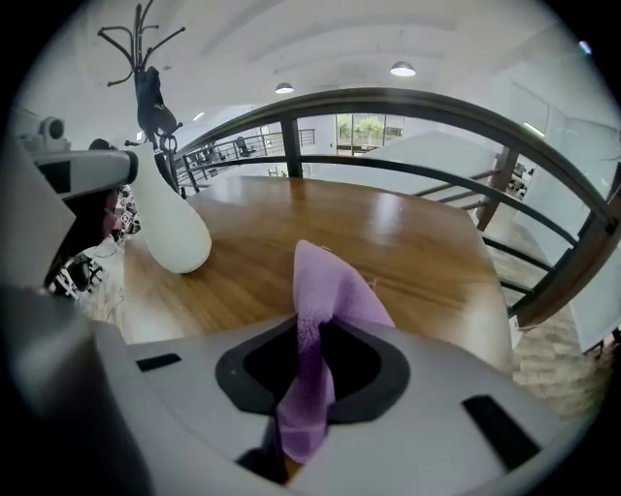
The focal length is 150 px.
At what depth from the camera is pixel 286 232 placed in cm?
27.0

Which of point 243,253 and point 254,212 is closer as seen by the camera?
point 243,253

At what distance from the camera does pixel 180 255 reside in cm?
17.4

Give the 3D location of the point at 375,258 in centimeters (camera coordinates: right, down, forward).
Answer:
(9.3, 2.3, 20.5)

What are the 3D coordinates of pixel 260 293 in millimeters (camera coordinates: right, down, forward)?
(-66, 65, 178)

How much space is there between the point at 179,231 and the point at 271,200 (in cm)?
25.6

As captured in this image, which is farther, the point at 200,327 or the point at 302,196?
the point at 302,196

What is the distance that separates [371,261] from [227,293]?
20.8cm

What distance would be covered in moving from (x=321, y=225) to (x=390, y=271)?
0.484 ft

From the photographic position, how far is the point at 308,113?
1.390 feet

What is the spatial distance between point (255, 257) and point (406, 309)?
0.223 m

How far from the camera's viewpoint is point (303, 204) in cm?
34.7

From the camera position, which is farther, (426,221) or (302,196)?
(302,196)

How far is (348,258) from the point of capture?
21.0 cm

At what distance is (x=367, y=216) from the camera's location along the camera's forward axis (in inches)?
11.35

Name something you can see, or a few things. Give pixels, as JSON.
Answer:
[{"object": "coat stand", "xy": [139, 56]}, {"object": "cloth", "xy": [320, 299]}, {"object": "pot", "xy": [170, 229]}]

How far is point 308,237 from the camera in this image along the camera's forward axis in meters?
0.253

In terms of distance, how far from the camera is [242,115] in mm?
531
